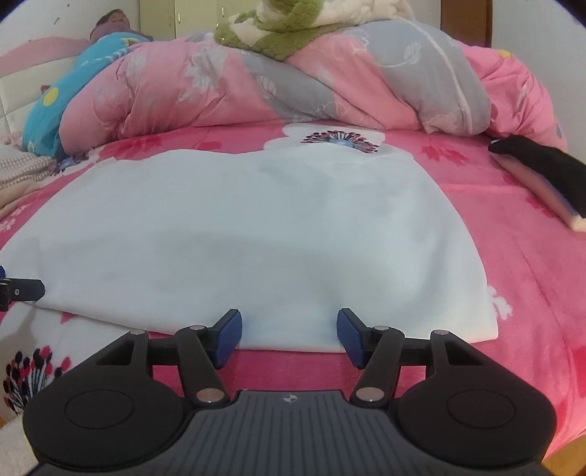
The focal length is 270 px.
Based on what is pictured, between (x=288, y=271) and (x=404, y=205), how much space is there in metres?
0.130

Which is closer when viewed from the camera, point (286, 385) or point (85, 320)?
point (286, 385)

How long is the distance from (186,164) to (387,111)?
40.2 cm

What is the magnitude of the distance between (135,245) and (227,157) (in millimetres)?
204

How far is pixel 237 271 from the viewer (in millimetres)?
178

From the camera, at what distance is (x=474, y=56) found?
40.0 cm

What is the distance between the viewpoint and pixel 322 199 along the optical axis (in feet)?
0.786

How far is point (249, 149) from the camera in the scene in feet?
1.410

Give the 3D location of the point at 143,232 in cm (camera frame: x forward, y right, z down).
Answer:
(20.1, -11.9, -1.5)

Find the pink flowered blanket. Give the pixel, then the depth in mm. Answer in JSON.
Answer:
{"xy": [519, 256], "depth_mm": 206}

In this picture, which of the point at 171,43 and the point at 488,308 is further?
the point at 171,43

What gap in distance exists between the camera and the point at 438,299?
0.517 ft

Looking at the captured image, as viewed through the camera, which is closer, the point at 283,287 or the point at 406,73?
the point at 283,287

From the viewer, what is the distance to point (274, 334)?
15.2cm

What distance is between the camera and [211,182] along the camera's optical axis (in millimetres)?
287

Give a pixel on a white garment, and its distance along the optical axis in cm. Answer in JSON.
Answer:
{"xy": [256, 238], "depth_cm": 19.7}

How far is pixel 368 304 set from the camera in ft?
0.533

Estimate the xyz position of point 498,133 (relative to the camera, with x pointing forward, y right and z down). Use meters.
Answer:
(0.495, 0.527, -0.297)

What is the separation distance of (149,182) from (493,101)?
729 millimetres
